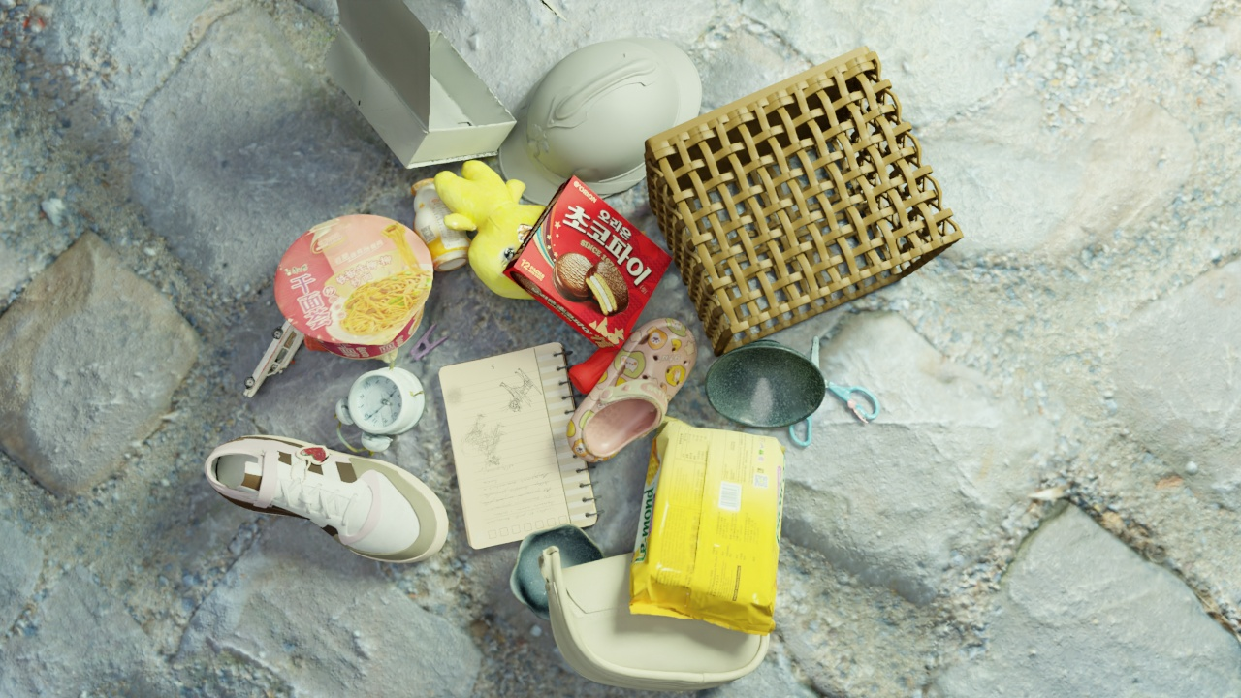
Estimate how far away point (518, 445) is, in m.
1.06
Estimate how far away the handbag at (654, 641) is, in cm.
100.1
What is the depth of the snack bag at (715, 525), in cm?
97.4
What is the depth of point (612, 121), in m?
0.99
